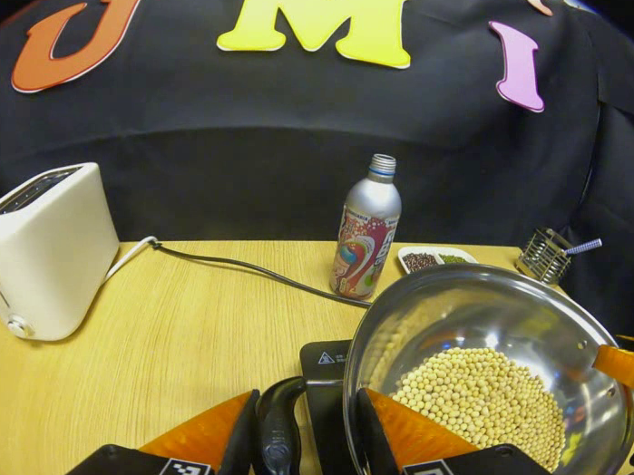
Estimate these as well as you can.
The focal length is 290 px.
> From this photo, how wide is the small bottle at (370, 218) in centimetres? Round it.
5 centimeters
